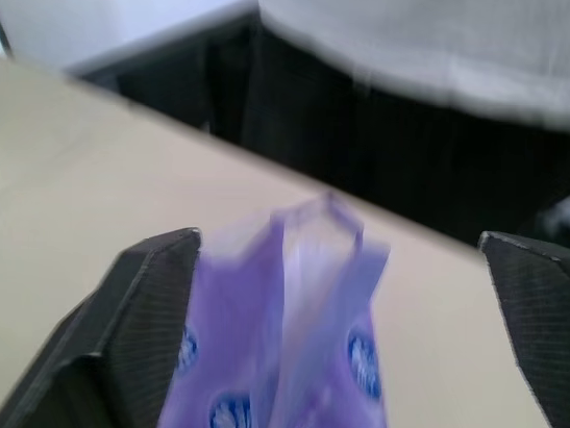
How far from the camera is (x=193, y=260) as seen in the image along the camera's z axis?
0.325 ft

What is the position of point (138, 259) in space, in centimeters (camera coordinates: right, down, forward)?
(-2.7, 0.8, 7.5)

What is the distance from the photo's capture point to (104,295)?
0.07 metres

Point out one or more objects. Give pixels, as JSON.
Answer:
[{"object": "purple-and-white packet", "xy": [283, 379]}]

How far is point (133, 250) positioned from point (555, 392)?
8.3cm

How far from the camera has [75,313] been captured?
65 mm

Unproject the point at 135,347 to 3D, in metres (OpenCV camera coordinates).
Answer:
(-0.024, 0.021, 0.064)

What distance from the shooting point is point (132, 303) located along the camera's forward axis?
0.07 meters

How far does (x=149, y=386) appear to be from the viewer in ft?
0.23

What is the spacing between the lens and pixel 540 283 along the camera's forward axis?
0.08 metres

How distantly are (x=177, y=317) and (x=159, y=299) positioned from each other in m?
0.01

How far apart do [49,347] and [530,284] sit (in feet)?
0.29

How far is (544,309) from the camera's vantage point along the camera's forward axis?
77 millimetres

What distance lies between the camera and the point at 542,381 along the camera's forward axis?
78mm
